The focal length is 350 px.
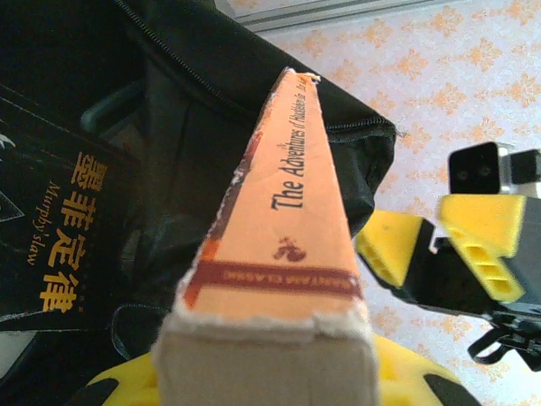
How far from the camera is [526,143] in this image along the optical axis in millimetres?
613

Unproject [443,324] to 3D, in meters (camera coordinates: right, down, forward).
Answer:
(0.325, 0.227, 0.649)

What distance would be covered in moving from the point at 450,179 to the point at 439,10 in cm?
52.3

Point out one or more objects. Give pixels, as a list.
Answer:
- black book (50, 233)

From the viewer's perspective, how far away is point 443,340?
2.130ft

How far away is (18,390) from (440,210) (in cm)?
31.8

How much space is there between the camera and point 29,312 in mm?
220

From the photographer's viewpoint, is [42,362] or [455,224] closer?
[455,224]

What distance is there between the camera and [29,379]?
10.33 inches

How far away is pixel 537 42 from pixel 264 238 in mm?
770

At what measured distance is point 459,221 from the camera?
0.584ft

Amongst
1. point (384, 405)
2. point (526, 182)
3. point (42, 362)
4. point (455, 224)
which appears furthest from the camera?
point (42, 362)

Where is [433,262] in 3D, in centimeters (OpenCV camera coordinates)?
(12.8, 4.6, 27.1)

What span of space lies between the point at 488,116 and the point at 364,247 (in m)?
0.532

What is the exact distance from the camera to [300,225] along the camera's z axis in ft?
0.213

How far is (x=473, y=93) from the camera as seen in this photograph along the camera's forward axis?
634 millimetres

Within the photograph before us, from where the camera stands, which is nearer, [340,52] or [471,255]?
[471,255]

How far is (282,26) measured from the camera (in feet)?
2.352
